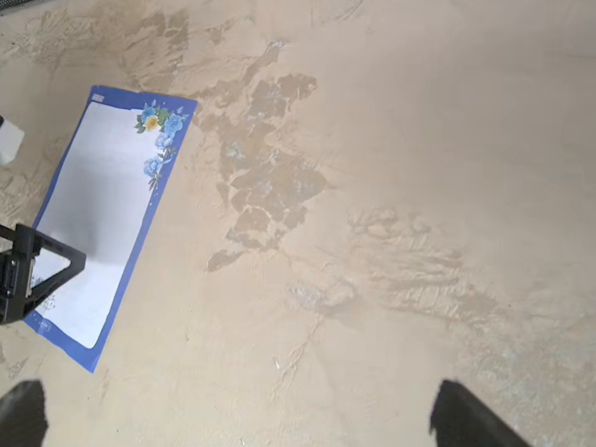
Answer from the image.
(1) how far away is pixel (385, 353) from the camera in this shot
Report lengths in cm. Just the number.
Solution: 27.9
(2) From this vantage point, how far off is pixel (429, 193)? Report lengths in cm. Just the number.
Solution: 29.2
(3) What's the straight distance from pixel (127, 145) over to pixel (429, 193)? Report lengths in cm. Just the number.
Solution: 29.6
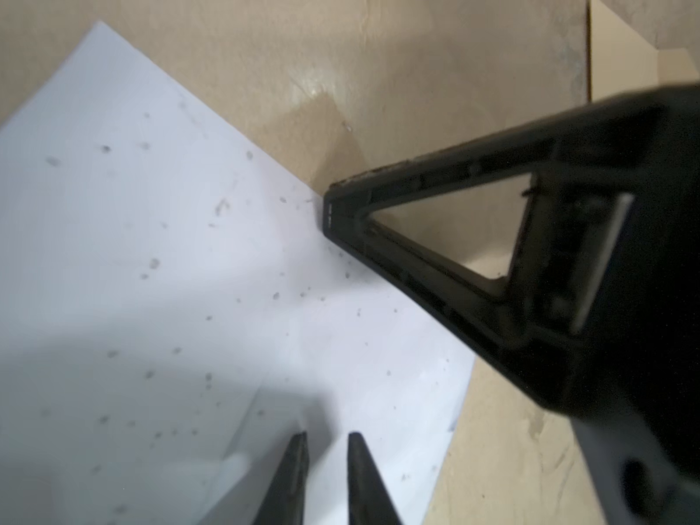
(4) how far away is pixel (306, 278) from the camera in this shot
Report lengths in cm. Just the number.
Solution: 10.4
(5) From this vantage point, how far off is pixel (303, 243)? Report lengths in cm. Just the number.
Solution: 10.4
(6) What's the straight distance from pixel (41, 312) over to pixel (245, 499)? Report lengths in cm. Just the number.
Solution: 7.8
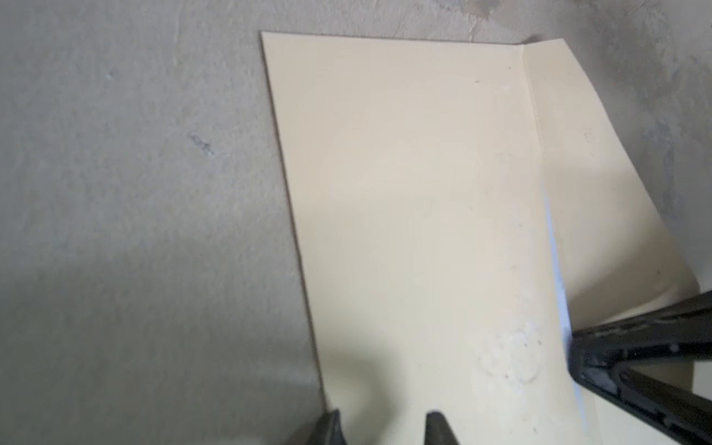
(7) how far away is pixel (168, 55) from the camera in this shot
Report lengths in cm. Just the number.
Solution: 9.3
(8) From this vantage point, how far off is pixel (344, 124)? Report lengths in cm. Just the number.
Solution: 11.2
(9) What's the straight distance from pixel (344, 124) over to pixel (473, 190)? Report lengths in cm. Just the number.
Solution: 5.3
